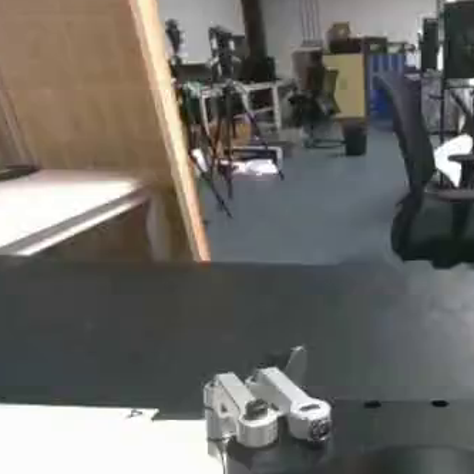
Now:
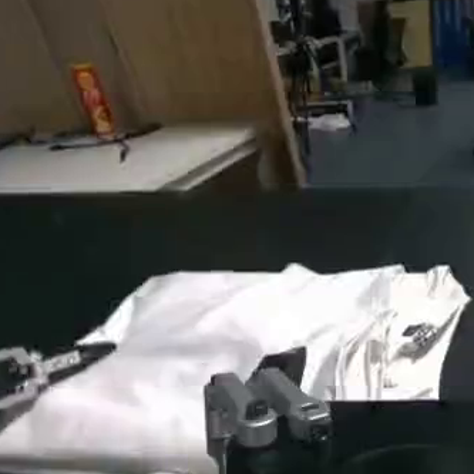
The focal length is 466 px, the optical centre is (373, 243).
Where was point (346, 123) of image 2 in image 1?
[274, 169]
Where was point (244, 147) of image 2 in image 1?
[125, 200]
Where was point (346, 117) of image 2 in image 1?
[274, 163]
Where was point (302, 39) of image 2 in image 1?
[230, 83]
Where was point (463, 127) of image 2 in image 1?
[389, 179]
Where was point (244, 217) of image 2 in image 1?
[69, 297]
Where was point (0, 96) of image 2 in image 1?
out of view
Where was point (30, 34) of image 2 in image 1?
out of view
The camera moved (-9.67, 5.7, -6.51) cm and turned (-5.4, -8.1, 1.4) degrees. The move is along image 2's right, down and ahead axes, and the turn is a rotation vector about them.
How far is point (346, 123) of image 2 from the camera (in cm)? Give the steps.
Match in image 1: (274, 169)
Lens distortion: small
Without the rotation = (274, 169) rotated by (5.4, 8.1, -1.4) degrees = (338, 127)
Disparity in x = 338 − 346 = -8 px, too small to triangulate
Depth by eye ≈ 476.1 cm
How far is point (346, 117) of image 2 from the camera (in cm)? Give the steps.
Match in image 1: (274, 163)
Lens distortion: small
Without the rotation = (274, 163) rotated by (5.4, 8.1, -1.4) degrees = (338, 121)
Disparity in x = 338 − 346 = -8 px, too small to triangulate
Depth by eye ≈ 495.0 cm
